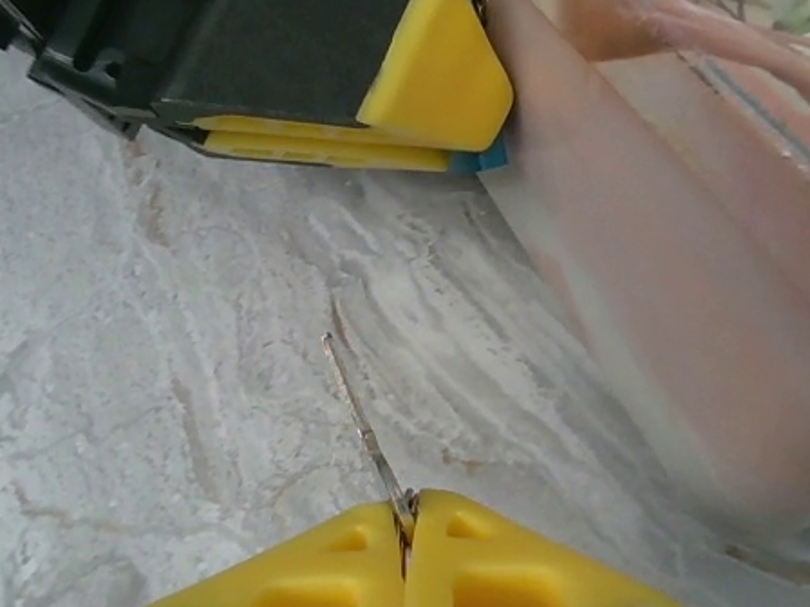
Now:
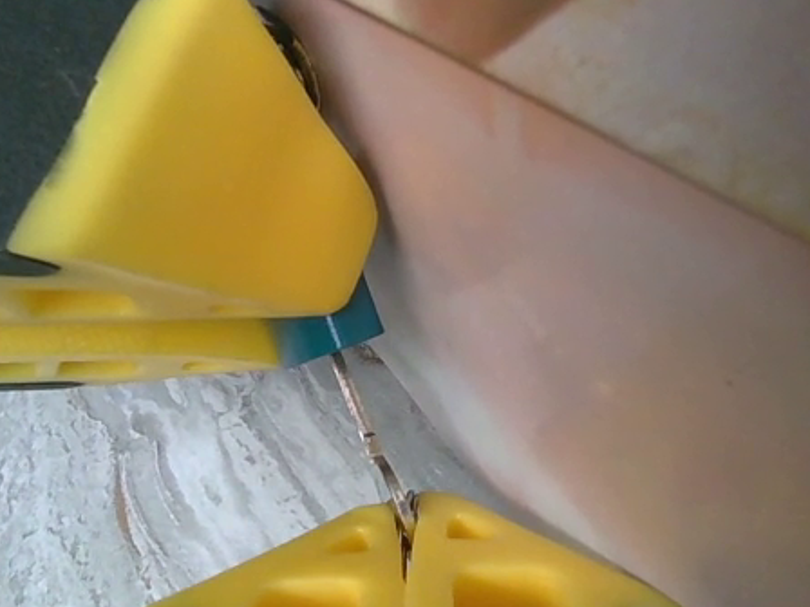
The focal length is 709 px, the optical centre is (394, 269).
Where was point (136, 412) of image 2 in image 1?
[343, 259]
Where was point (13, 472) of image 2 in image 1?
[249, 302]
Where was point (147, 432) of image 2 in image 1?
[353, 273]
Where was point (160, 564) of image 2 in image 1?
[373, 363]
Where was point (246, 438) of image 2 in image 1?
[434, 276]
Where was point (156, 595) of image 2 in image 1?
[373, 384]
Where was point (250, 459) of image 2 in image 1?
[439, 291]
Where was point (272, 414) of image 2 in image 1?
[454, 258]
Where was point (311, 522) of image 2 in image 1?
[492, 334]
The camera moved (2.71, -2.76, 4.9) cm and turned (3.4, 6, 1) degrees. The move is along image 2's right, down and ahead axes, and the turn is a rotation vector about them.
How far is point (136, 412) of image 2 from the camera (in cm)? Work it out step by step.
In image 1: (343, 259)
Lens distortion: small
Corrected for the turn = (343, 259) rotated by (-3.4, -6, -1) degrees = (268, 303)
Parallax in x = 268 - 136 = 132 px
Pixels from centre = 268 - 394 = -126 px
Depth = (focal length * move right - pixels from centre * move ahead) / parallax = (709 * 2.71 - (-126) * 4.9) / 132 = (1921.39 - (-617.4)) / 132 = 2538.79 / 132 = 19.2 cm
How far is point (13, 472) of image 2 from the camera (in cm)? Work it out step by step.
In image 1: (249, 302)
Lens distortion: small
Corrected for the turn = (249, 302) rotated by (-3.4, -6, -1) degrees = (170, 349)
Parallax in x = 170 - 13 = 157 px
Pixels from centre = 170 - 394 = -224 px
Depth = (focal length * move right - pixels from centre * move ahead) / parallax = (709 * 2.71 - (-224) * 4.9) / 157 = (1921.39 - (-1097.6)) / 157 = 3018.99 / 157 = 19.2 cm
